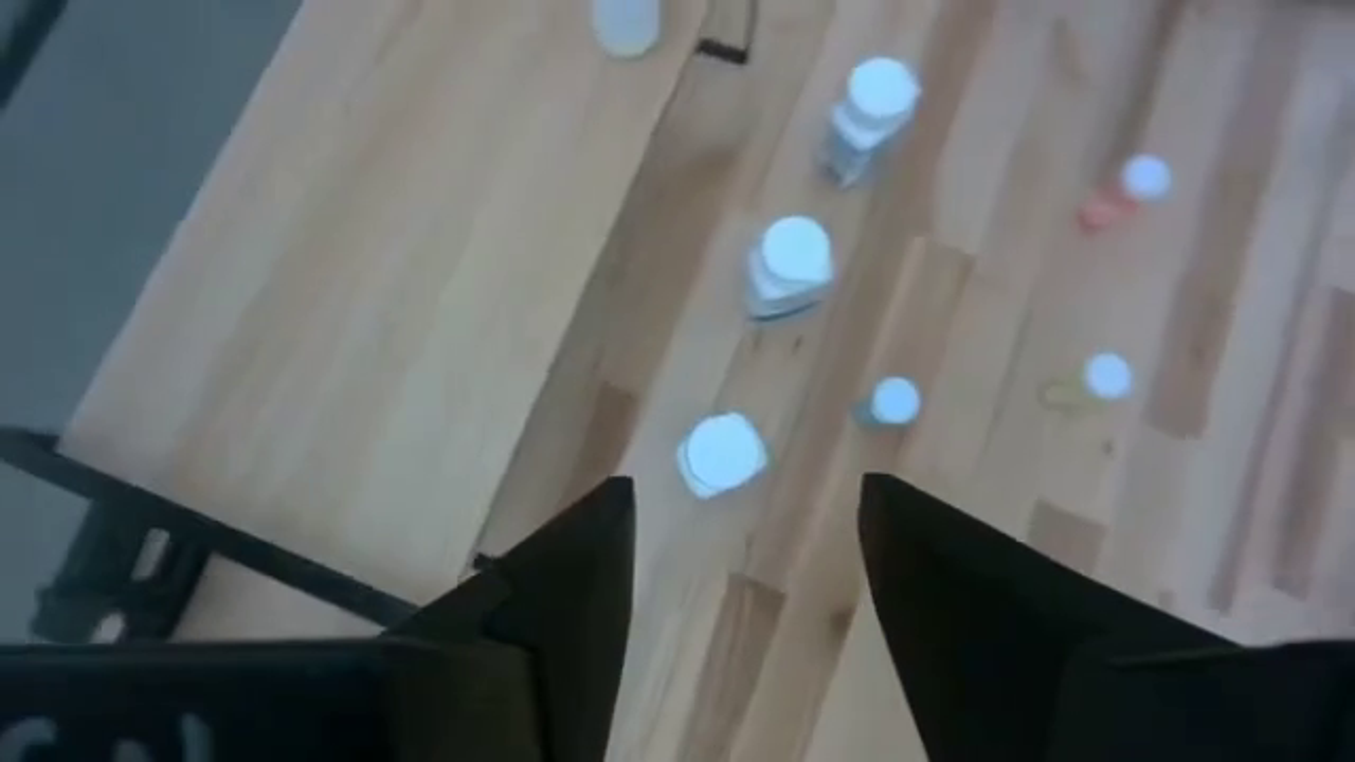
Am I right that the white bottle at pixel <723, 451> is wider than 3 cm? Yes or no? Yes
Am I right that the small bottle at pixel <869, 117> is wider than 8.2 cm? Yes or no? No
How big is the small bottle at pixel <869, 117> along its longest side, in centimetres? 8.2 cm.
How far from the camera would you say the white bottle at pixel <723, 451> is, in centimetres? The depth is 37.2 cm.
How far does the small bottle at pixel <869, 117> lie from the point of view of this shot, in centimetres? 41.2 cm, roughly.
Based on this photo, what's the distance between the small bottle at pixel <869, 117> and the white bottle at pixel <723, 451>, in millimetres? roughly 221 mm
